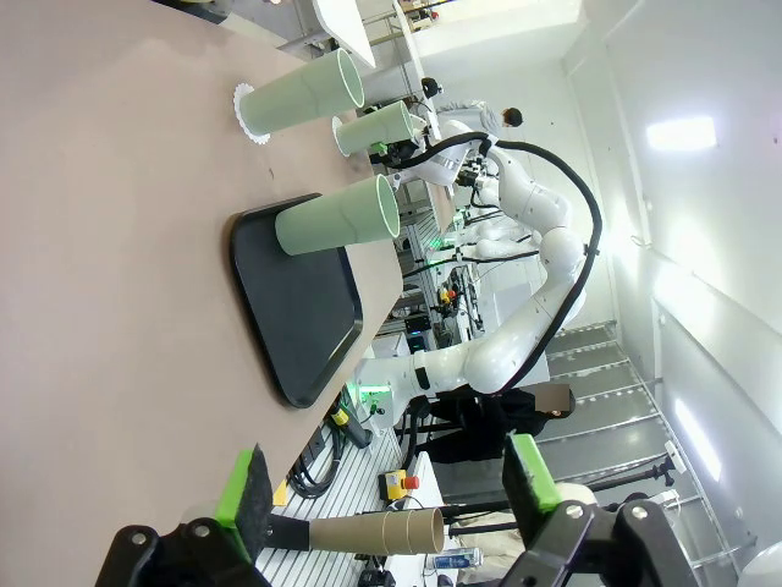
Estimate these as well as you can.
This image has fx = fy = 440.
Measure the width of the cup at (354, 214) from the image. Report lengths in inches. Return JSON. -> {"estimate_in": 2.8}
Measure longest side of the cup at (354, 214). Report lengths in inches. Return JSON. -> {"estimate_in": 6.8}
Based on this photo, what's the distance between the cup at (354, 214) and the black tray at (302, 302)? Report lengths in inches. Return JSON. -> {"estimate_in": 6.3}
